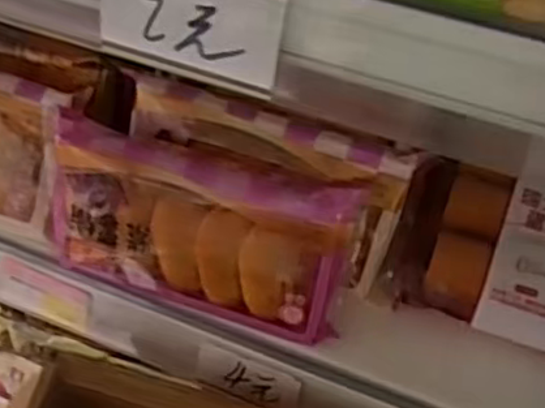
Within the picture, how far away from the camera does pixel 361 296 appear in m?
0.529

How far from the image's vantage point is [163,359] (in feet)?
2.082

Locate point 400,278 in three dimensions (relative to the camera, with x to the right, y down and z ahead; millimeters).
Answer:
(80, 46, 530)

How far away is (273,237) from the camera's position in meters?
0.488

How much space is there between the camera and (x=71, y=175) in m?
0.512

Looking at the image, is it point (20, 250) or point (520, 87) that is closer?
point (520, 87)

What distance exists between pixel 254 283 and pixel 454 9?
0.892 feet

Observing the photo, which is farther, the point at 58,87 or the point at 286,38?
the point at 58,87

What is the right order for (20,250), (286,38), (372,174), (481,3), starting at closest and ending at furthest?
1. (481,3)
2. (286,38)
3. (372,174)
4. (20,250)

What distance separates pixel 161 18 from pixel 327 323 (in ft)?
0.848

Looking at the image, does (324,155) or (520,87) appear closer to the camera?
(520,87)

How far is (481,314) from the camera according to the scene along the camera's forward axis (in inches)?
19.98

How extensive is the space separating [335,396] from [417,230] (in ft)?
0.374

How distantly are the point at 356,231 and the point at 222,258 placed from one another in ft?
0.270

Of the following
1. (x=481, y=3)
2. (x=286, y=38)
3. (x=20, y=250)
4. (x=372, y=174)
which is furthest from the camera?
(x=20, y=250)

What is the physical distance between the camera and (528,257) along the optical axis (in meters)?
0.511

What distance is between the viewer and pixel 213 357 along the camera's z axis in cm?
54.0

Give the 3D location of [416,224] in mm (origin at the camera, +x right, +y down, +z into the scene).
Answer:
(88, 13, 527)

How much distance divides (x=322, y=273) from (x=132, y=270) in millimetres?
124

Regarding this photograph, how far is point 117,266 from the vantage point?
54.3 cm

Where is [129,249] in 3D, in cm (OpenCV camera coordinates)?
(-8.9, 2.8, 52.4)

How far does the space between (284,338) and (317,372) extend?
29mm

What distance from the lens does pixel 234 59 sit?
302mm
